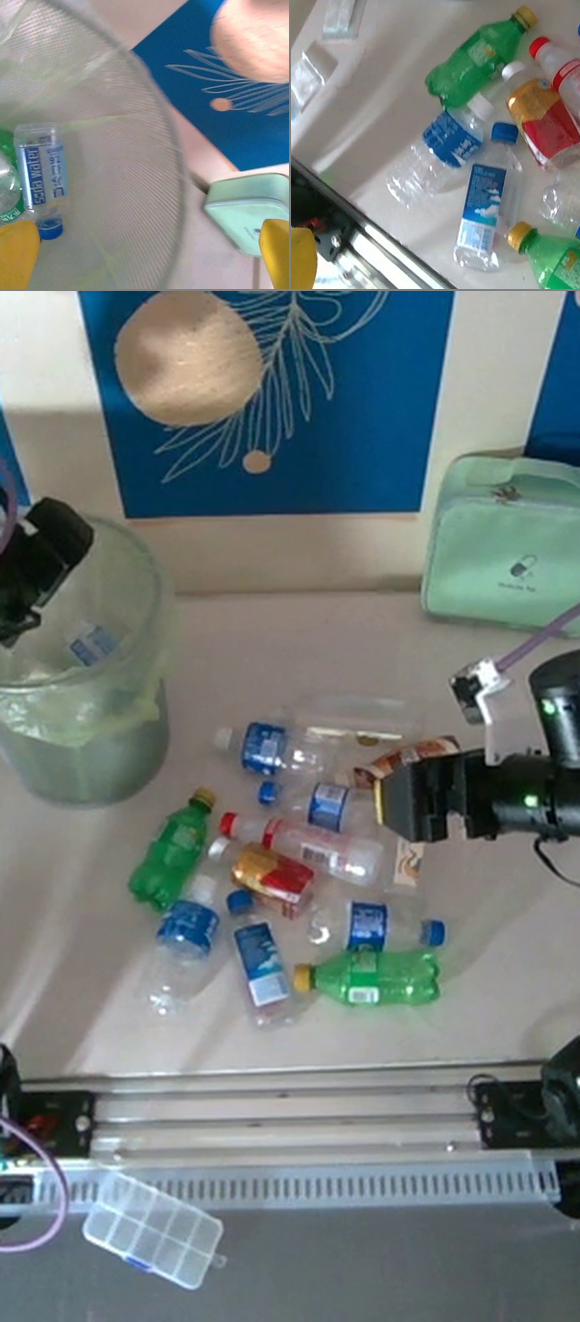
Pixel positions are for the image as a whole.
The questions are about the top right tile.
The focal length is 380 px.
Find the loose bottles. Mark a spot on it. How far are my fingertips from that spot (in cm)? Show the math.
Where the fingertips would meet: at (465, 248), depth ≈ 9.4 cm
Loose bottles: at (543, 117), depth ≈ 39.5 cm
Ahead = object depth − fingertip depth = 39.5 − 9.4 = 30.1 cm
Right of the fingertips ≈ 8.6 cm
Down from the fingertips ≈ -2.8 cm
Total distance = √(ahead² + right² + down²) = √(30.1² + 8.6² + (-2.8)²) = 31.4 cm
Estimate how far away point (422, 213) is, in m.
0.498
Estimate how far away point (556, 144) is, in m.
0.382
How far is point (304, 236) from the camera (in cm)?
8.8
